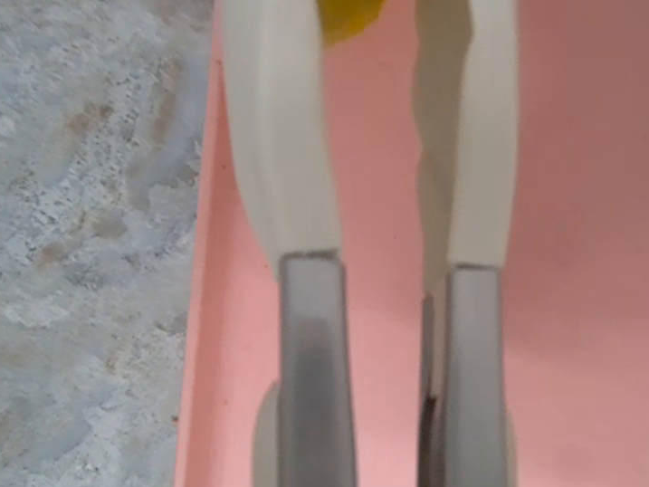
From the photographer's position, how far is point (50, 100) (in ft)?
0.532

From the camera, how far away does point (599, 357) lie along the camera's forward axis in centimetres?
13.6

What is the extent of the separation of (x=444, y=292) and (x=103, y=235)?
109mm

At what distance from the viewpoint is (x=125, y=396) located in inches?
6.49

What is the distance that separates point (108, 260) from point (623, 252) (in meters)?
0.126

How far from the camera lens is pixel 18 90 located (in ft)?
0.537

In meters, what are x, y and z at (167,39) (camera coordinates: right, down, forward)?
(-0.037, -0.044, 0.155)

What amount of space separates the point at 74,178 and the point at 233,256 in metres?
0.046

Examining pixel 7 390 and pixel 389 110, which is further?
pixel 7 390

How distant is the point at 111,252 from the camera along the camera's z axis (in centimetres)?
16.2

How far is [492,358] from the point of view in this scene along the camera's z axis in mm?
76

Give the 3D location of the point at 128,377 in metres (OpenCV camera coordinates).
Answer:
(-0.050, 0.034, 0.164)

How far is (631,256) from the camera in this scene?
0.436 ft

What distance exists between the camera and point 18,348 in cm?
16.9

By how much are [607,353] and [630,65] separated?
0.199 ft

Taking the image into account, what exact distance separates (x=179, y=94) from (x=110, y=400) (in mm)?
76

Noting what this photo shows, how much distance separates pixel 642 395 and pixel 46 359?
0.497 feet

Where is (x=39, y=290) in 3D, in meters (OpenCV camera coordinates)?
(-0.073, 0.012, 0.167)

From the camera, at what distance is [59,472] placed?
0.170 metres
